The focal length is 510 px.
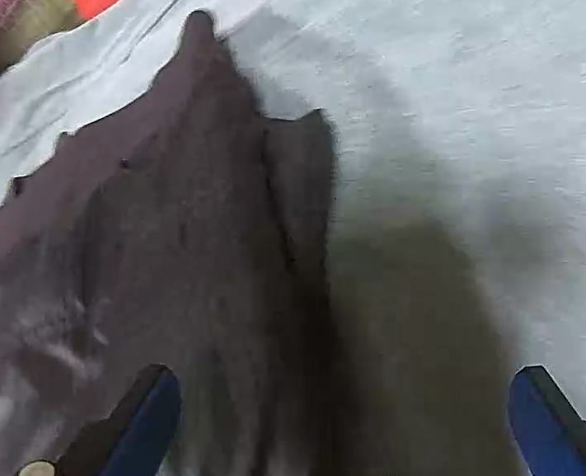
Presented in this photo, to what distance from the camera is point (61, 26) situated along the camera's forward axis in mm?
811

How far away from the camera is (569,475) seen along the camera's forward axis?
7.3cm

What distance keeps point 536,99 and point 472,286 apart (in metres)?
0.080

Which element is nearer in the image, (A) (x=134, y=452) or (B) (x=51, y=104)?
(A) (x=134, y=452)

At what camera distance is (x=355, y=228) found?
0.202m

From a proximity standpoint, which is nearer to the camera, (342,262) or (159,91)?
(342,262)

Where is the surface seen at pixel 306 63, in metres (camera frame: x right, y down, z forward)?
(0.006, -0.097, 0.274)

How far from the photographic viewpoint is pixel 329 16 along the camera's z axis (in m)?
0.285

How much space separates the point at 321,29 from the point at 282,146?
102 mm

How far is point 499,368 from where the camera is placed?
0.473 feet

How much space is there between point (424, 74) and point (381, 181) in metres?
0.058

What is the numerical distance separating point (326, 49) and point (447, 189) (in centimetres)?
12.8

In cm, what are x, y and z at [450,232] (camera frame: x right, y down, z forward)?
(5.6, -0.2, 17.6)

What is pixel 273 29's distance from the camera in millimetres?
315

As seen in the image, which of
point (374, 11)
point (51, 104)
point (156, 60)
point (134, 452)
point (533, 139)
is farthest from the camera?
point (51, 104)

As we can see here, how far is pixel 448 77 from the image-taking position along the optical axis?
0.683ft

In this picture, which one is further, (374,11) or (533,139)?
(374,11)

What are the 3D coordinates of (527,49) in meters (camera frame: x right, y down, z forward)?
(0.098, -0.080, 0.189)

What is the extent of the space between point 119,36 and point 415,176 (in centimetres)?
39.9

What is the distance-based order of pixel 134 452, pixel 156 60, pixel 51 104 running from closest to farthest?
pixel 134 452 < pixel 156 60 < pixel 51 104

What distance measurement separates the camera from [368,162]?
0.214m

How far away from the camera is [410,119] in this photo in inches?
8.32

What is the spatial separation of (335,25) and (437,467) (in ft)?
0.778
